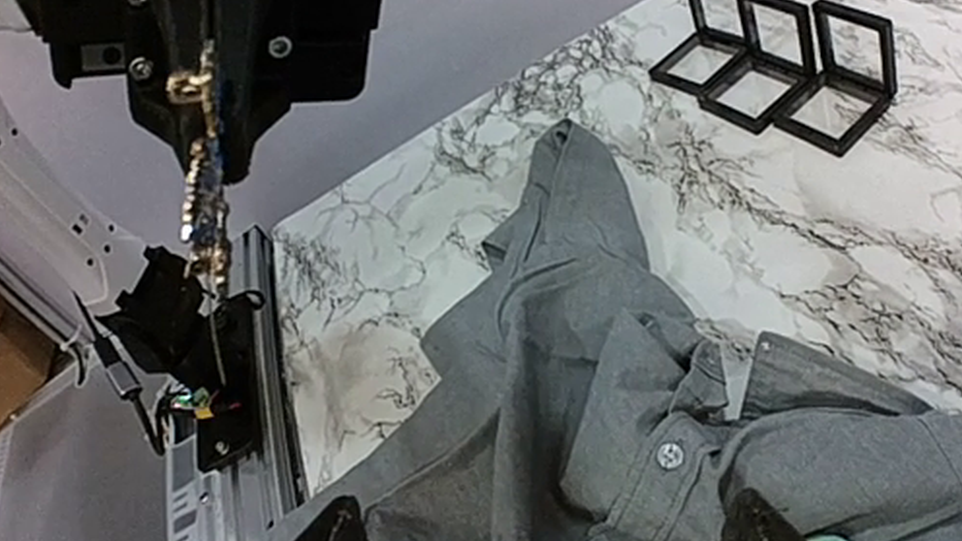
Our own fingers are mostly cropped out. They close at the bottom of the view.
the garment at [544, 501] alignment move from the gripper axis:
0.1 inches to the right, then 7.2 inches down
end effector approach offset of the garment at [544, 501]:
5.9 inches
